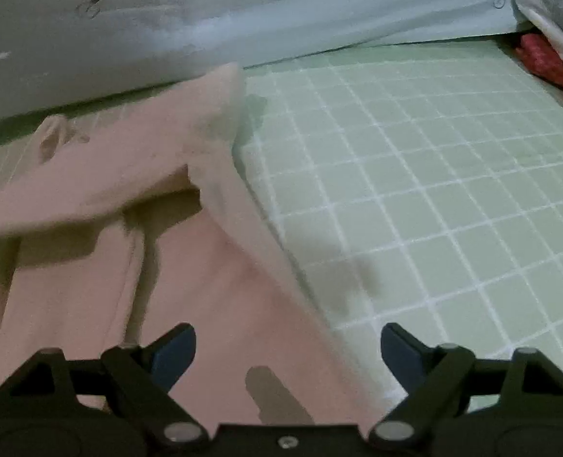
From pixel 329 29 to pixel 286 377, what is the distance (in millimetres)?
400

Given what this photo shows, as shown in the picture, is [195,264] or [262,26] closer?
[195,264]

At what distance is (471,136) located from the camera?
0.991 ft

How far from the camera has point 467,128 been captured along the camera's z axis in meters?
0.31

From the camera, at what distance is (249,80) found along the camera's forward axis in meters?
0.40

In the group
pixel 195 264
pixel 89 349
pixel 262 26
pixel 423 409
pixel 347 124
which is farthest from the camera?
pixel 262 26

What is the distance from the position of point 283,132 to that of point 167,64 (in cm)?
18.7

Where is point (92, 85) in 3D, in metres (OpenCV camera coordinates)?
(-0.235, -0.180, 0.380)

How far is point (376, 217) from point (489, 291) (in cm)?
9.2

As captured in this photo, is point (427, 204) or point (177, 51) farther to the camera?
point (177, 51)

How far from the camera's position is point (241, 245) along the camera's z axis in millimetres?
226

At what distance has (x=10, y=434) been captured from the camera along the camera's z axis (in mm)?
43

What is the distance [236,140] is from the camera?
320 millimetres

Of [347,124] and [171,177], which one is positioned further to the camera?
[347,124]

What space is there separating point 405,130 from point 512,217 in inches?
5.06

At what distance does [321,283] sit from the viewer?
0.704 ft

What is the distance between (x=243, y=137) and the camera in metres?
0.32

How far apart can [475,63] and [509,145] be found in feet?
0.68

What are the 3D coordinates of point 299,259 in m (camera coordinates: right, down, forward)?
(0.011, 0.020, 0.227)

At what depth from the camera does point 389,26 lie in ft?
1.37

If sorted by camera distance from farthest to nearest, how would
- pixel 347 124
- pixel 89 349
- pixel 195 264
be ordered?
pixel 347 124, pixel 195 264, pixel 89 349

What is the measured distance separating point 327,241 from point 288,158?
93 millimetres

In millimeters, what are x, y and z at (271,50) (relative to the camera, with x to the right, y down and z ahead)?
(-13, -220, 407)
